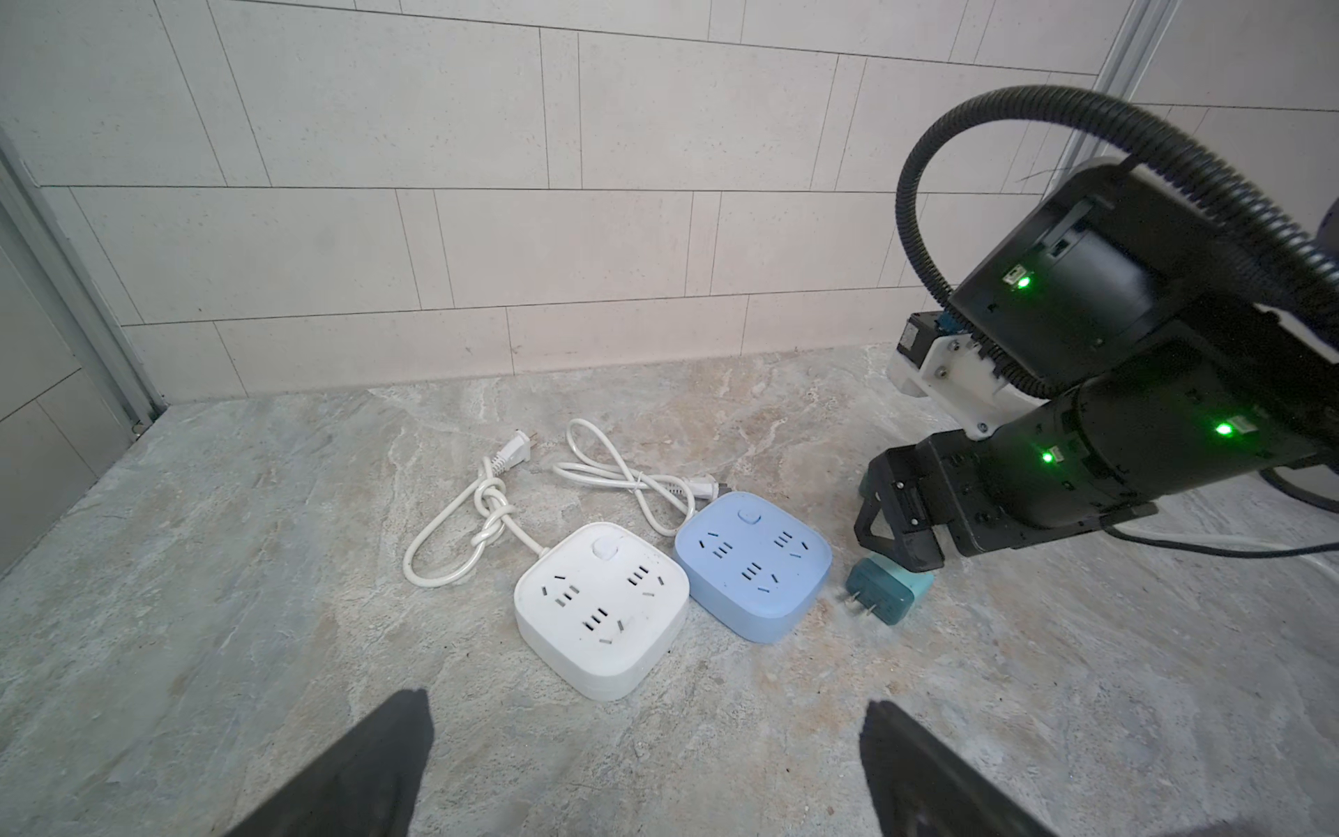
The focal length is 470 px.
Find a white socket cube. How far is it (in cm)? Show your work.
Position in the image: (602, 605)
Opposite edges: (549, 665), (652, 546)
Span in pixels = √((652 − 549)² + (665 − 546)²) = 157 px
Real span ≈ 9.8 cm
Distance = focal length × real span ÷ span in pixels = 470 × 9.8 ÷ 157 = 29.3 cm
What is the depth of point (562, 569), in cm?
31.8
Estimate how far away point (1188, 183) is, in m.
0.133
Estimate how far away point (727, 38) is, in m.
0.499
